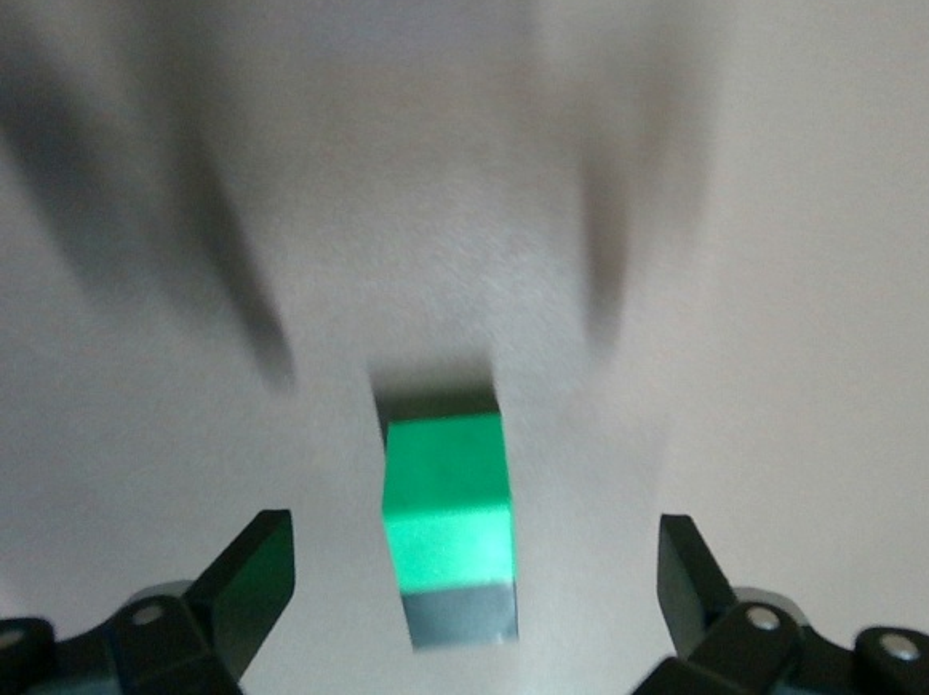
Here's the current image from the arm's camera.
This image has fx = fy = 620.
wrist cam up-down from the gripper's centerline to the green cube near (448, 507) (m; count up as positive): 0.019
hand lateral shift for the green cube near (448, 507) (m; use signs: + is right): -0.006
